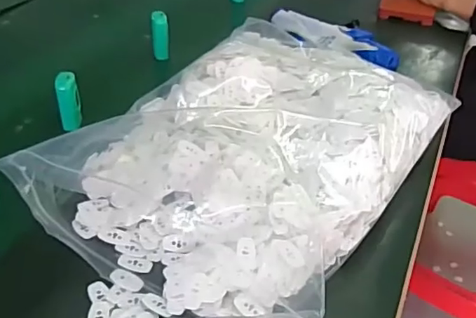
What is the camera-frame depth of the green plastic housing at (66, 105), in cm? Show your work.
Edges: (62, 71), (74, 130)
Physical span parallel to the image plane ≈ 7.4 cm
Span in pixels = √((74 − 62)² + (130 − 71)²) = 60 px
Focal length ≈ 530 px
Depth = focal length × physical span / span in pixels = 530 × 7.4 / 60 = 65.4 cm
